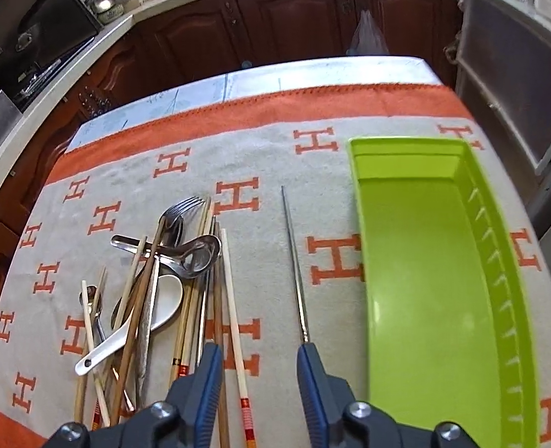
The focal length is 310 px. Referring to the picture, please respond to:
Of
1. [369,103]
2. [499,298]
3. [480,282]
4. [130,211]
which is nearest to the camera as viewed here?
[499,298]

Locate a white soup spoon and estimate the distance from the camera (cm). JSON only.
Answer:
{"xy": [159, 311], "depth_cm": 24.2}

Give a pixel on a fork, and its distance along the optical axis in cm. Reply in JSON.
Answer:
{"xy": [179, 211], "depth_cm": 29.3}

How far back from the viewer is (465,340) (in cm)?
18.5

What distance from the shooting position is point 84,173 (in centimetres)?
41.5

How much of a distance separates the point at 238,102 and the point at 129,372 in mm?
364

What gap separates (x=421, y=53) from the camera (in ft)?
2.921

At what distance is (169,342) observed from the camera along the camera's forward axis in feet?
0.763

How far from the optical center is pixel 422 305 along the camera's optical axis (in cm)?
20.9

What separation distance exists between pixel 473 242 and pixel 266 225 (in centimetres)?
18.9

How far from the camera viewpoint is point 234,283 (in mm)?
253

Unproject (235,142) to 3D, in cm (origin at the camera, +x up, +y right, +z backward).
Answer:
(10.0, -4.6, -36.0)

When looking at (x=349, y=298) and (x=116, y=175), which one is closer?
(x=349, y=298)

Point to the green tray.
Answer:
(523, 327)

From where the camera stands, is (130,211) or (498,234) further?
(130,211)

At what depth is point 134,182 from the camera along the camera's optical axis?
363 mm

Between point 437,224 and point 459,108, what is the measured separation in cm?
20.9

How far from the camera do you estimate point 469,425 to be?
14.9 cm

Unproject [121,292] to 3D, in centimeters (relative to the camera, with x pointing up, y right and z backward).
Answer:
(-6.4, -15.2, -27.1)

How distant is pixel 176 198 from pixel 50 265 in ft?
0.652
